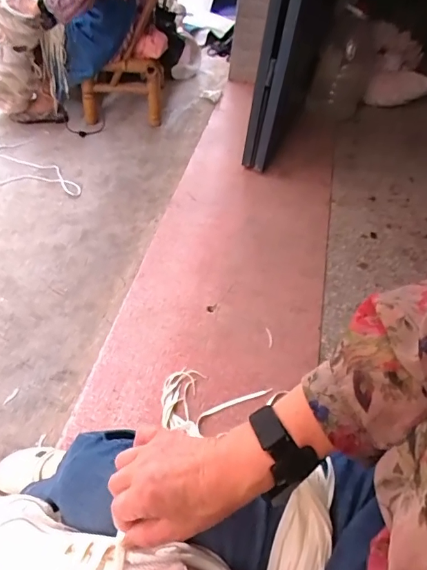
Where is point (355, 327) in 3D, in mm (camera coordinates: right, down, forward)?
(116, 35, 358)

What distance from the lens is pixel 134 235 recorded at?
130.6cm

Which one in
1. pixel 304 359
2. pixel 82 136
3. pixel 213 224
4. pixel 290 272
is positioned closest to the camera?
pixel 304 359

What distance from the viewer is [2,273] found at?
1.176 metres

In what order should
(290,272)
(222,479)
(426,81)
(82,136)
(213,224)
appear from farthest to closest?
(426,81) → (82,136) → (213,224) → (290,272) → (222,479)

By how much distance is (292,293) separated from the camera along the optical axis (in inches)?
46.03

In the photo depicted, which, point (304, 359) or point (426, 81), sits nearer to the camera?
point (304, 359)

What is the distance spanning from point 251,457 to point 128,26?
151.8cm

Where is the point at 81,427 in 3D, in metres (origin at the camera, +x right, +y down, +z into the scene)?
(-0.273, 0.293, 0.896)

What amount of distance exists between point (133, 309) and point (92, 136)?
862 mm

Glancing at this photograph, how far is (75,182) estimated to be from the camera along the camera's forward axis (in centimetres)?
145.0

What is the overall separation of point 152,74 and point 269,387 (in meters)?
1.213

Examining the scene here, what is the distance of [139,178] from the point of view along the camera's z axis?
1.498 meters

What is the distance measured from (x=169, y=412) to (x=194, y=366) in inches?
5.00

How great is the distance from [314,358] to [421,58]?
70.26 inches

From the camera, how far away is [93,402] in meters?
0.934

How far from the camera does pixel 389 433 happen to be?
32.7 cm

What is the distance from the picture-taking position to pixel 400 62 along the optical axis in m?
2.000

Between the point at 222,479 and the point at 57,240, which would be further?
the point at 57,240

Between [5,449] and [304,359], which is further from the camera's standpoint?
[304,359]

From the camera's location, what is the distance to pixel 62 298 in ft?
3.729

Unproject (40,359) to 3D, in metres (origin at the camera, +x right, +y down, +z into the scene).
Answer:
(-0.405, 0.175, 1.009)

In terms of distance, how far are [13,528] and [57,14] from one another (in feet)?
4.601
